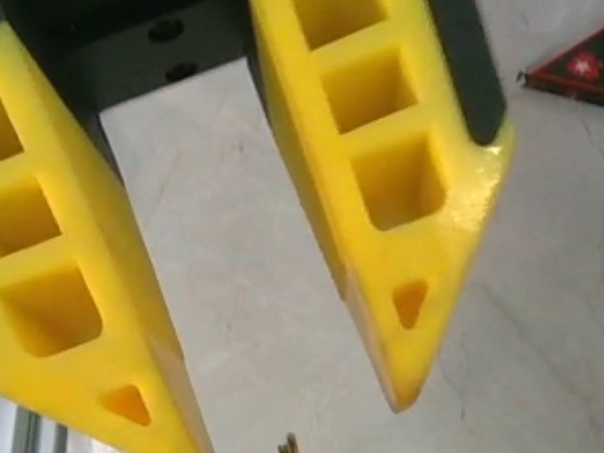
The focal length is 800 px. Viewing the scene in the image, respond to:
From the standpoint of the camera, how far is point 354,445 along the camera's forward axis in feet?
0.968

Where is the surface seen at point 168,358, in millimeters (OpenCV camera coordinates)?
(-18, 18, 108)

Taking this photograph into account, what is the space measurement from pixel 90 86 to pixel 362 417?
0.193m

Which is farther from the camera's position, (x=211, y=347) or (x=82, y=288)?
(x=211, y=347)

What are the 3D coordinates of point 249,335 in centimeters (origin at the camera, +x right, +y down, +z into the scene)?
(-2.1, 4.5, 32.4)

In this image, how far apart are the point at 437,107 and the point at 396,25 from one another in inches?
0.43

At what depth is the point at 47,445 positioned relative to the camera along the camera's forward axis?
1.005 ft

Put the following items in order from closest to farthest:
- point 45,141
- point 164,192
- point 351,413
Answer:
point 45,141
point 351,413
point 164,192

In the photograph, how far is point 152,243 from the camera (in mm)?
353

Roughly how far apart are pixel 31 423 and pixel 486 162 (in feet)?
0.863

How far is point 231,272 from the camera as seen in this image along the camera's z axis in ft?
1.119

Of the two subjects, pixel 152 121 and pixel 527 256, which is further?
pixel 152 121

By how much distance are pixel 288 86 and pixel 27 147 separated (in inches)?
1.28

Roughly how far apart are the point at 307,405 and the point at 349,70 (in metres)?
0.224

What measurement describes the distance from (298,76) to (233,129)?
29.0 centimetres

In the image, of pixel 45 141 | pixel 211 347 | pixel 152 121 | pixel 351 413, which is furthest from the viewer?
pixel 152 121

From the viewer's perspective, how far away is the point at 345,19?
0.106 m

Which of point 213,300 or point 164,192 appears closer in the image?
point 213,300

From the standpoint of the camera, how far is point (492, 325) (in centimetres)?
31.7

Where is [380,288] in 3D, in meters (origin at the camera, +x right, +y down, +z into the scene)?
(0.010, 0.008, 0.099)

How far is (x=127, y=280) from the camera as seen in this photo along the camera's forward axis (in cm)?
10.3

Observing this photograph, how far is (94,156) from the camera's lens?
124 mm

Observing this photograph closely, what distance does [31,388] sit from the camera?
0.315ft
